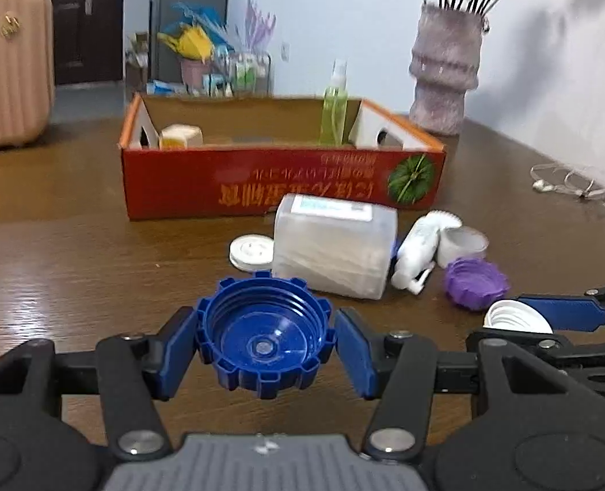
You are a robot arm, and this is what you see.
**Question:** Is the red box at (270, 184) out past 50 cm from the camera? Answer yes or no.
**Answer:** no

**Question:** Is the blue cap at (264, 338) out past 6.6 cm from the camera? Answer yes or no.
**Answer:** yes

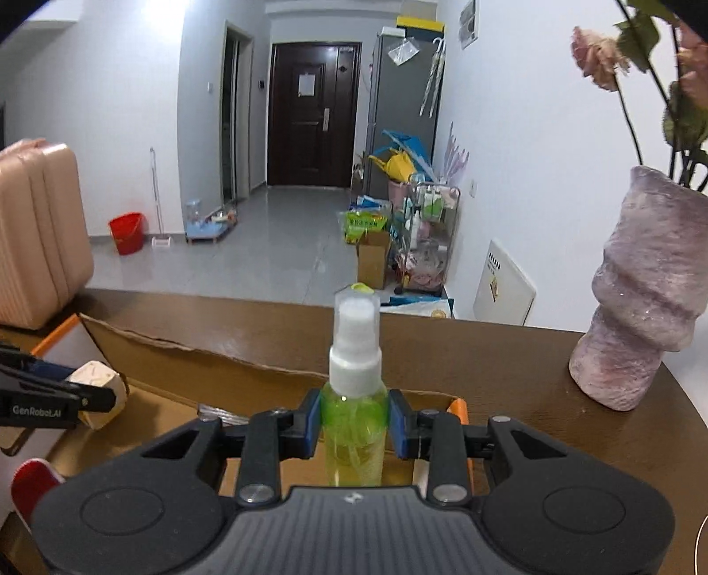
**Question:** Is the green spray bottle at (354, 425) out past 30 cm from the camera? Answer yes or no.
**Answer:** no

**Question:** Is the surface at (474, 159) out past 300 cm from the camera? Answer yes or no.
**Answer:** no

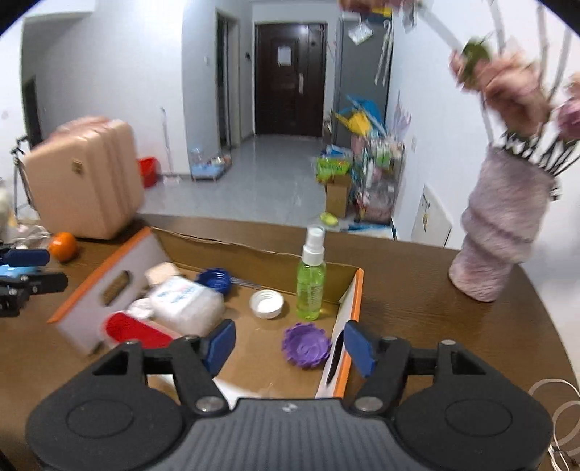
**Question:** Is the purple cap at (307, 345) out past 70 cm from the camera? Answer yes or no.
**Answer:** no

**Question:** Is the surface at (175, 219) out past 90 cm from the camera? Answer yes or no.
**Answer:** no

